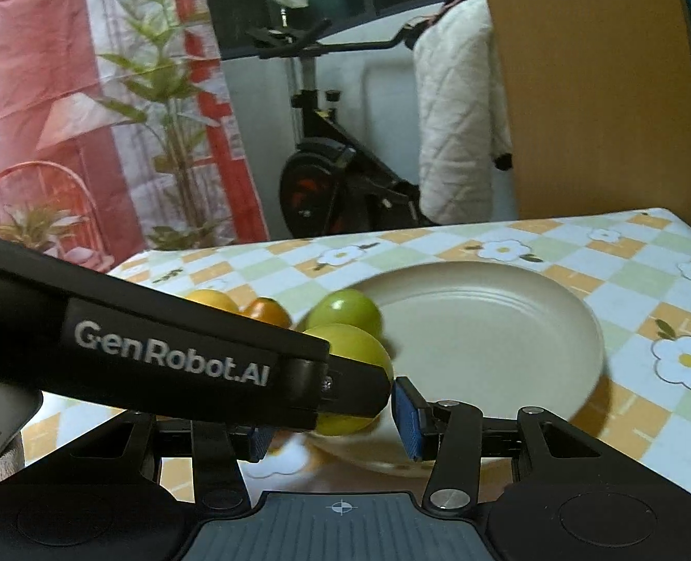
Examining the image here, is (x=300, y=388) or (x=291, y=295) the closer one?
(x=300, y=388)

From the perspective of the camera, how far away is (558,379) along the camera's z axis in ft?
0.600

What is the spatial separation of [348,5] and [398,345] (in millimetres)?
1649

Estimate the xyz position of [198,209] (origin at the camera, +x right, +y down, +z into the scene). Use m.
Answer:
(-0.439, -0.216, 1.088)

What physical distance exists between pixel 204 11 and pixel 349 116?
71.7 cm

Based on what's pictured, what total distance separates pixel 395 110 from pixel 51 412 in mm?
1373

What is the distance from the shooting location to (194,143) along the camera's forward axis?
3.397 ft

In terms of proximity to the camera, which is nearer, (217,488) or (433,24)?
(217,488)

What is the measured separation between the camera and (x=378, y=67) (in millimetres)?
1276

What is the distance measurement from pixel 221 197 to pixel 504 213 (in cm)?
82.7

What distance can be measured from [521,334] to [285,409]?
202 mm

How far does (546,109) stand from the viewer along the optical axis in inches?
18.62

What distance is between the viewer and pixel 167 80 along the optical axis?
92.6 centimetres

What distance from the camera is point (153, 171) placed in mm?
968

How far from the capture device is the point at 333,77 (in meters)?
1.418

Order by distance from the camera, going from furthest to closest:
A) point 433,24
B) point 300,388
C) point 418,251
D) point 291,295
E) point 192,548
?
point 433,24 → point 418,251 → point 291,295 → point 300,388 → point 192,548

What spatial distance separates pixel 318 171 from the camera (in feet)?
4.214

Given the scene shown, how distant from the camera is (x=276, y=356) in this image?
68mm

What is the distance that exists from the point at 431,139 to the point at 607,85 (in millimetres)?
412

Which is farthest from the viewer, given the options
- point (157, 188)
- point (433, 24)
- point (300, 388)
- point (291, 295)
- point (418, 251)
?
point (157, 188)

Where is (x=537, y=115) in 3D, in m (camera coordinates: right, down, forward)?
(0.284, -0.248, 0.487)

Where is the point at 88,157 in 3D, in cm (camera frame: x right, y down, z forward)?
(-67.8, -33.4, 82.6)
